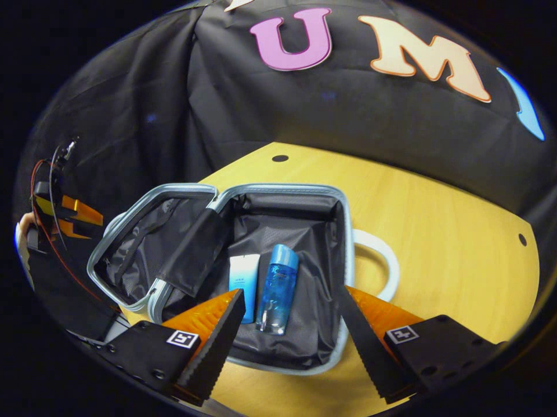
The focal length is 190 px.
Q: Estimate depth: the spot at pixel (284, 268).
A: About 25.5 centimeters.
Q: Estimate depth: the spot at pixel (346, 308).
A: About 11.5 centimeters.
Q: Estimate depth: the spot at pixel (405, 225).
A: About 31.7 centimeters.
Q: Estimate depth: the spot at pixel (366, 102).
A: About 40.2 centimeters.
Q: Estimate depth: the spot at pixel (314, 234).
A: About 31.8 centimeters.
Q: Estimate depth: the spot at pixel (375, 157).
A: About 51.6 centimeters.
